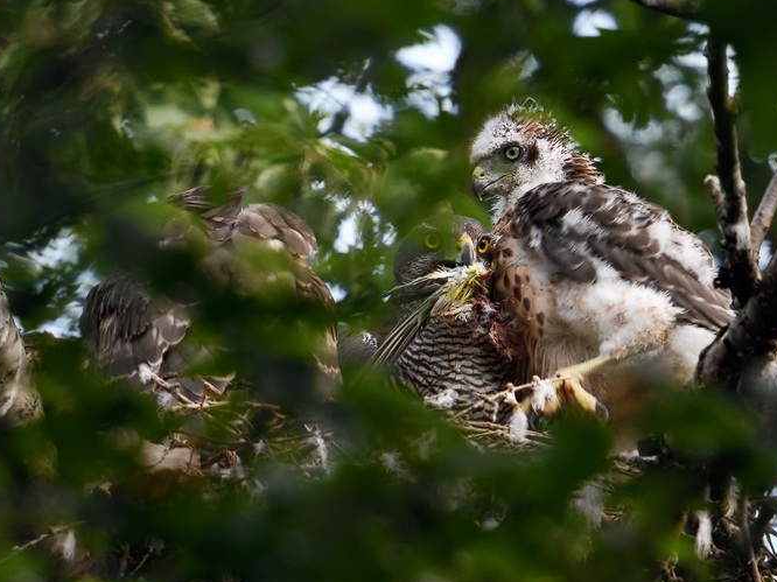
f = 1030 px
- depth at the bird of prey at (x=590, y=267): 1127 mm.
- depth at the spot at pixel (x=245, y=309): 531 mm.
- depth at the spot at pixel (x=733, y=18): 475 mm.
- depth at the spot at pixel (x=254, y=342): 531 mm.
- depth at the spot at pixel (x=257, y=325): 534 mm.
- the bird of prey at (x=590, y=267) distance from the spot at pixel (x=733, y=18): 659 mm.
